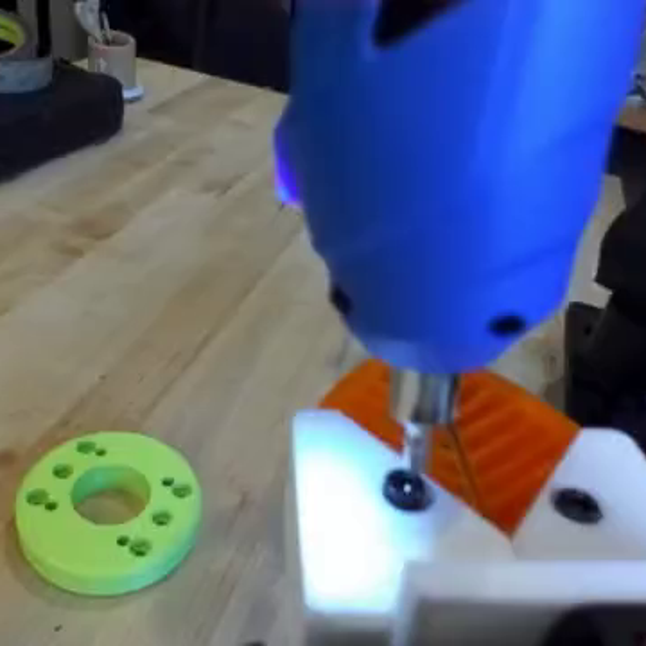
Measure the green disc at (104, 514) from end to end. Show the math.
Actual span: about 8.6 cm
Edge pixels: (15, 514), (200, 514)
Span in pixels = 200 - 15 = 185 px
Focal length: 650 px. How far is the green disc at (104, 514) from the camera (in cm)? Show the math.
Depth = focal length * actual span / span in pixels = 650 * 8.6 / 185 = 30.2 cm
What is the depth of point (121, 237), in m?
0.561
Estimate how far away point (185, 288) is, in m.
0.512
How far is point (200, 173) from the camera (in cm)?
69.2
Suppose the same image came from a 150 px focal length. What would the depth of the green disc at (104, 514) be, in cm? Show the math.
Depth = focal length * actual span / span in pixels = 150 * 8.6 / 185 = 7.0 cm
